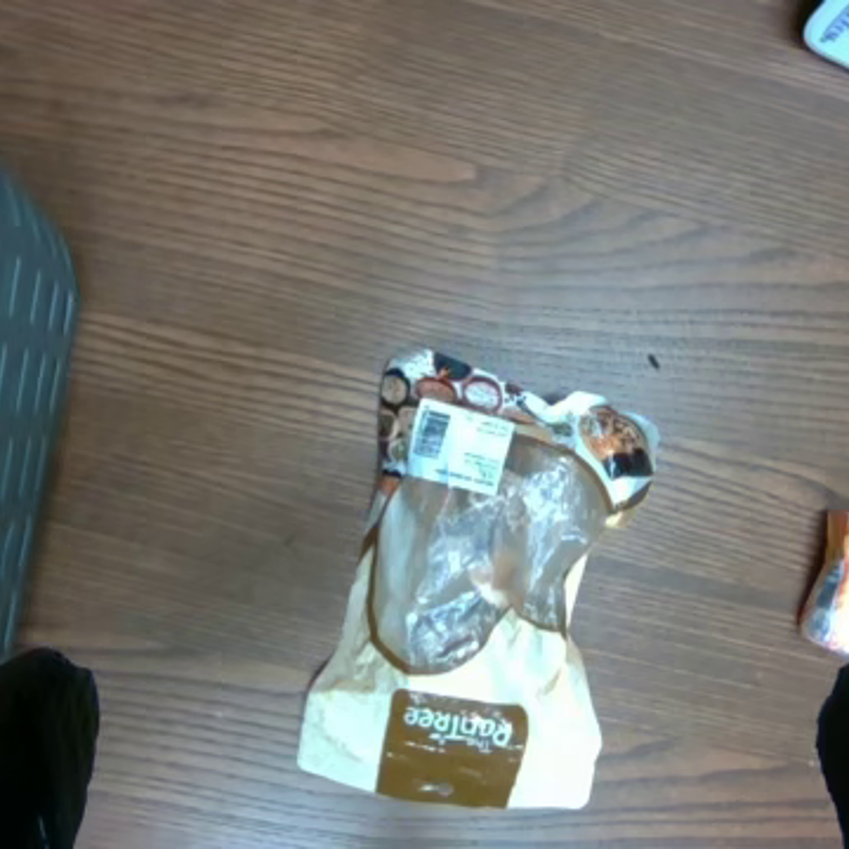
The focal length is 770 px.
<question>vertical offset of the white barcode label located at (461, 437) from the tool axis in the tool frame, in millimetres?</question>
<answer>down 99 millimetres</answer>
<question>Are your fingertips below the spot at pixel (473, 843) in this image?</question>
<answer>no</answer>
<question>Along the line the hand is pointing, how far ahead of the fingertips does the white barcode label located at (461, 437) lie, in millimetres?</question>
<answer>267 millimetres</answer>
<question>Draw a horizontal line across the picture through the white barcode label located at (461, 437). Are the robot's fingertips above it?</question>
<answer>no</answer>
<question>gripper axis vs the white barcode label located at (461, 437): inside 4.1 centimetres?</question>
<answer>no</answer>
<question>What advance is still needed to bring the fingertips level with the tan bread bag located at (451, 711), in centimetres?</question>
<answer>20.4 centimetres</answer>
